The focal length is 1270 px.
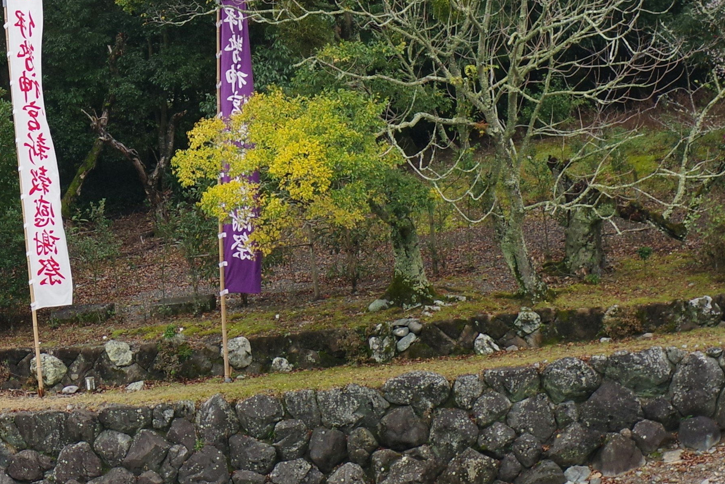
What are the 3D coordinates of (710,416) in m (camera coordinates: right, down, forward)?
(3.87, 1.94, 14.92)

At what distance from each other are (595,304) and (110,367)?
6263 millimetres

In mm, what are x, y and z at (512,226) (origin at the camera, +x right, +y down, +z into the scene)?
(1939, -216, 16925)

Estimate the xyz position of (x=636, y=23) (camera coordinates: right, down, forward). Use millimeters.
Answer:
(5491, -4410, 26109)

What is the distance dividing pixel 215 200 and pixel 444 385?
351cm

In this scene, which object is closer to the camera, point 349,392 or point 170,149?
point 349,392

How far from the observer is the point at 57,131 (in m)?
27.8

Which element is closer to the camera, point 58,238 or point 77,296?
point 58,238

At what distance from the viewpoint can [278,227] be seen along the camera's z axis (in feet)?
50.6

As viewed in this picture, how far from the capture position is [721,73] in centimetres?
2176

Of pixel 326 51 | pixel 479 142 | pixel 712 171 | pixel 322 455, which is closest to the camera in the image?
pixel 322 455

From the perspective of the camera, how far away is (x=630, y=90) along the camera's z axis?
30546 mm

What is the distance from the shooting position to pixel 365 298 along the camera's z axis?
1836 cm

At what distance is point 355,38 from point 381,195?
3.92m

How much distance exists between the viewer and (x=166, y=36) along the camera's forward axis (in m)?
28.1

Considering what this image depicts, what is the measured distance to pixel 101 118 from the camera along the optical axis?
2702 centimetres

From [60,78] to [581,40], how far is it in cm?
1136

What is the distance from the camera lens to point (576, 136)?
23.3 meters

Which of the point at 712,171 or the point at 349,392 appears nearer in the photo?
the point at 349,392

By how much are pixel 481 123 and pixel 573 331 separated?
558 centimetres

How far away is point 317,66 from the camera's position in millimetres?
18508

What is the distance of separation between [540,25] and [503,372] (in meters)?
4.57

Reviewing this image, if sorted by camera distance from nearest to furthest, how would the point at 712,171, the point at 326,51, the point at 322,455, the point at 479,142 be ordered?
1. the point at 322,455
2. the point at 326,51
3. the point at 712,171
4. the point at 479,142
